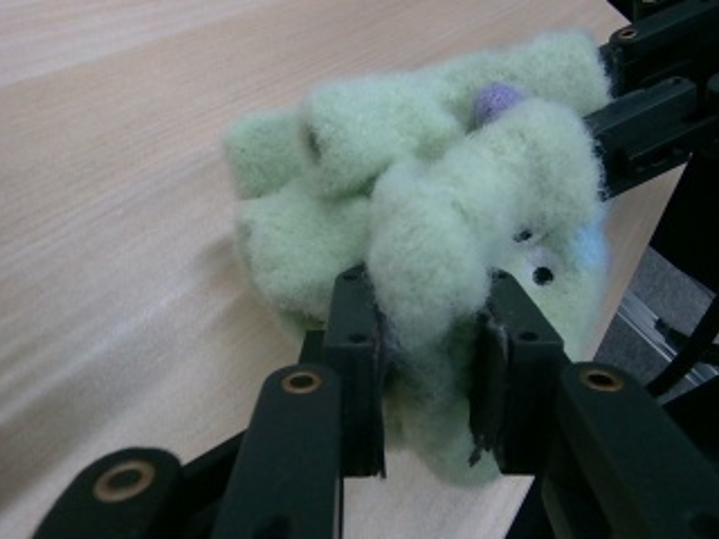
Operator: Am I right that the spot at pixel (356, 270) is closer to the camera than the spot at pixel (659, 194), or not? (Y/N)
Robot: Y.
Operator: Say whether the spot at pixel (302, 72) is located less than 3.2in from the camera that shot this. (Y/N)
Robot: N.
Operator: Checking: how far is the spot at pixel (237, 342) from my camera right now? Use inches.
Robot: 5.1in.
Operator: From this vantage point, how far off is the spot at pixel (574, 104)? Use inches.
Robot: 4.7in.
Operator: What depth does the camera see the spot at pixel (68, 331) at? Use inches.
Robot: 4.6in.
Operator: How far does the camera sit from the spot at pixel (414, 373)? Use inches.
Robot: 3.5in.
Operator: How long would a straight line from the spot at pixel (68, 331) to the spot at pixel (414, 373) be? Use inches.
Robot: 3.3in.
Operator: Measure how far the spot at pixel (237, 342) and the spot at pixel (659, 194) are from each other. Use inches.
Robot: 8.8in.
